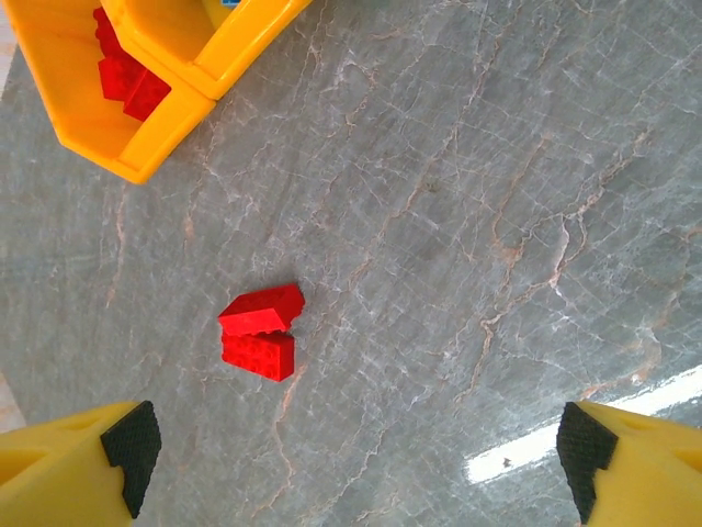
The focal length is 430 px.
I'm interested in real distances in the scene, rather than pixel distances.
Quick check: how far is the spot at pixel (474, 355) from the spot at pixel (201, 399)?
289 mm
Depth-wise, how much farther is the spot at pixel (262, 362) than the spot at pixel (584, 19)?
131 mm
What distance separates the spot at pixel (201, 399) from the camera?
429 mm
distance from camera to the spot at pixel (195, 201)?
386 mm
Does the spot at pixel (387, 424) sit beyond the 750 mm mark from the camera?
no
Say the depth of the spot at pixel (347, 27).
282 mm
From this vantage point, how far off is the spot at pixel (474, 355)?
273 mm
